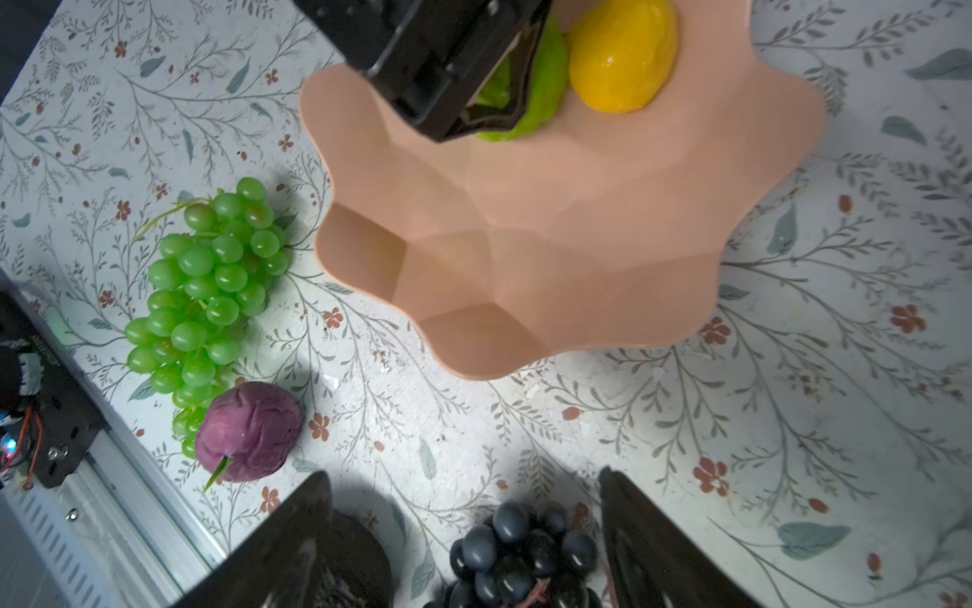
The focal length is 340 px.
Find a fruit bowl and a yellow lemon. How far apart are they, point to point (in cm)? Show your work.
Fruit bowl: at (541, 245), depth ≈ 21.9 cm
Yellow lemon: at (622, 39), depth ≈ 16.6 cm
Gap in the image plane ≈ 9.2 cm
Depth gap = 21.9 - 16.6 = 5.3 cm
Straight-line distance = √(gap in the image plane² + depth gap²) = √(9.2² + 5.3²) = 10.6 cm
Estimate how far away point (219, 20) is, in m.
0.317
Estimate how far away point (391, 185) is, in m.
0.229
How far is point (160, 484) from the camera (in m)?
0.275
